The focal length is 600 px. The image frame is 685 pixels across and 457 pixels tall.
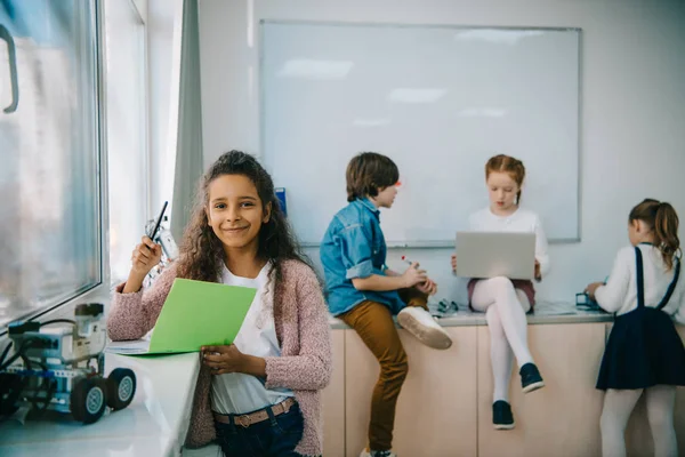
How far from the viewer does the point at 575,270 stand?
321 centimetres

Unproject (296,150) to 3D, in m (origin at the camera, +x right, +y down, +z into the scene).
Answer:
(-0.23, -0.39, 2.97)

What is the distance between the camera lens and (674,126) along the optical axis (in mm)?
3293

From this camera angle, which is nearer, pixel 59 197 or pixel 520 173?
pixel 59 197

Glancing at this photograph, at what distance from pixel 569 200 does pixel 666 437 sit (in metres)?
1.23

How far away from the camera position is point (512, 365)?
2.64 m

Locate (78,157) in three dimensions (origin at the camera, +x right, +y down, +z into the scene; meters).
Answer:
(-0.72, -0.19, 1.63)

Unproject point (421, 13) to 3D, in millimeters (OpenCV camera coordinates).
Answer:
(408, -1106, 3076)

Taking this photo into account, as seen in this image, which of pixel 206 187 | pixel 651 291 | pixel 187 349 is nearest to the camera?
pixel 187 349

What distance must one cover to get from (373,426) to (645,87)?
234 centimetres

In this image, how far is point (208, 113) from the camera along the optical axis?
2939mm

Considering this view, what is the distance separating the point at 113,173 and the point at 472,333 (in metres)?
1.65

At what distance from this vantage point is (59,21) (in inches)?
58.5

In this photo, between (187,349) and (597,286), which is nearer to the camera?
(187,349)

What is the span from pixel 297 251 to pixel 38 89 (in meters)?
0.69

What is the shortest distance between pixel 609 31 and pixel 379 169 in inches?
66.1

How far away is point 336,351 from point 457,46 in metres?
1.67

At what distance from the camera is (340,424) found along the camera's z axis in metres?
2.58

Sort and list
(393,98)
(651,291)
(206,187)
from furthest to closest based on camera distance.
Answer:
(393,98)
(651,291)
(206,187)

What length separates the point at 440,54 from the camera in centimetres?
308

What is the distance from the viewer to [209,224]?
1402 millimetres

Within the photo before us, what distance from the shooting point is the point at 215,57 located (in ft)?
9.64

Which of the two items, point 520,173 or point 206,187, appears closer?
point 206,187
